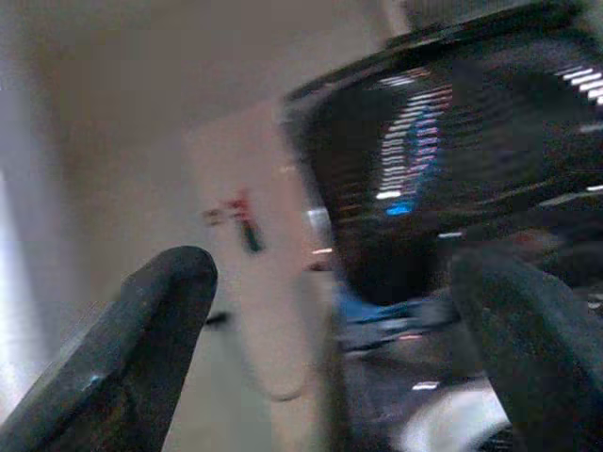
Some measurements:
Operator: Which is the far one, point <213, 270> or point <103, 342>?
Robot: point <213, 270>
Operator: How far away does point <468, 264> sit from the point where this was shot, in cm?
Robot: 9.3
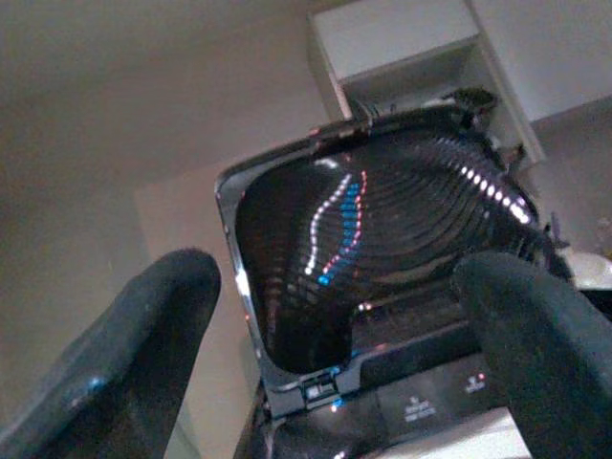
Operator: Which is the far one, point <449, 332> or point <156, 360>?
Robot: point <449, 332>
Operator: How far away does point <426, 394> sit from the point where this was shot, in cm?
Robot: 57.7
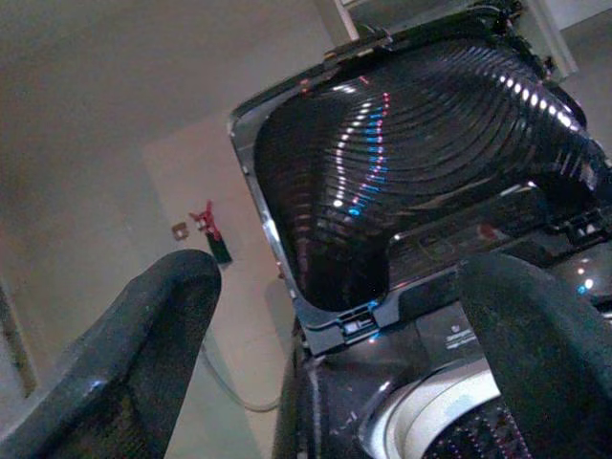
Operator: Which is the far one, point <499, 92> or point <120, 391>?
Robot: point <499, 92>
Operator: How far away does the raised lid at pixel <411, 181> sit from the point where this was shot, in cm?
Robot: 53.6
